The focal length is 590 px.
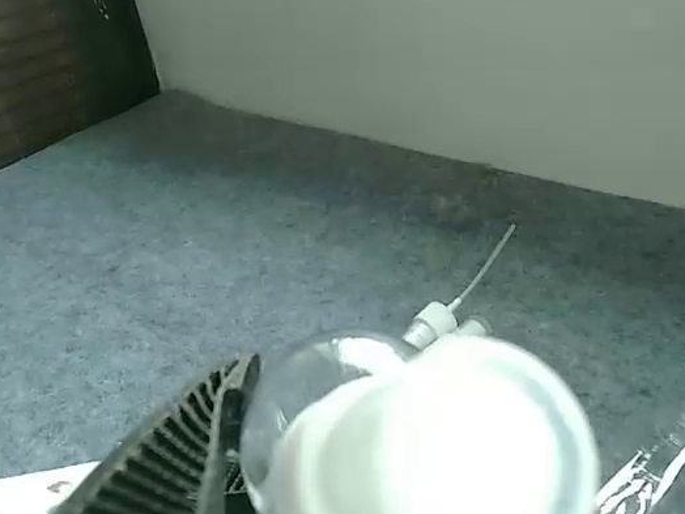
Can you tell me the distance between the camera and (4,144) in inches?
25.87

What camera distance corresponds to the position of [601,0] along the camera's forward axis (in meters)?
0.402

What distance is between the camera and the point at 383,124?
575 millimetres

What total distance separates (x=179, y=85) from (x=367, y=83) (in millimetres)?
297

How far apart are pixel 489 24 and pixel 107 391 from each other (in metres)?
0.379

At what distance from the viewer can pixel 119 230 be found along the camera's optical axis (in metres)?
0.510

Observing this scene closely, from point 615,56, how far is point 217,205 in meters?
0.334

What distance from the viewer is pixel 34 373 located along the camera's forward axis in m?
0.384

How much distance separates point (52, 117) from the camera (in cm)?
69.1

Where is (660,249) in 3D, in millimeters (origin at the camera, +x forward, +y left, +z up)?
(412, -220, 5)

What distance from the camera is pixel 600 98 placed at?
43.8cm

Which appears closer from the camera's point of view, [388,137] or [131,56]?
[388,137]

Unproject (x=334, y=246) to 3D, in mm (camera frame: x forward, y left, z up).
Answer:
(459, 7, 8)

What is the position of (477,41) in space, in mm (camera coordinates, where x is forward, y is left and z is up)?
(470, -107, 171)

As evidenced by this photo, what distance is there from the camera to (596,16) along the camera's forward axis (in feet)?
1.341

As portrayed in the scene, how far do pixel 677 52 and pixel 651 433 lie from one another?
0.248m

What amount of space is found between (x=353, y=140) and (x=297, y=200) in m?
0.114

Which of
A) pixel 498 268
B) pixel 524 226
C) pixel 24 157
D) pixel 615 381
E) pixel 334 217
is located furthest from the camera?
pixel 24 157

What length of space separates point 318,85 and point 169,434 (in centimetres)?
54.4

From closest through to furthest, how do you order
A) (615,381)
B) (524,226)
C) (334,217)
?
(615,381), (524,226), (334,217)

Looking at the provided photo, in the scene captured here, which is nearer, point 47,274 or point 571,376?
point 571,376

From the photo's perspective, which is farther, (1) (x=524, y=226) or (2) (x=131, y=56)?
(2) (x=131, y=56)

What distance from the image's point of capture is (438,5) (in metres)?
0.474
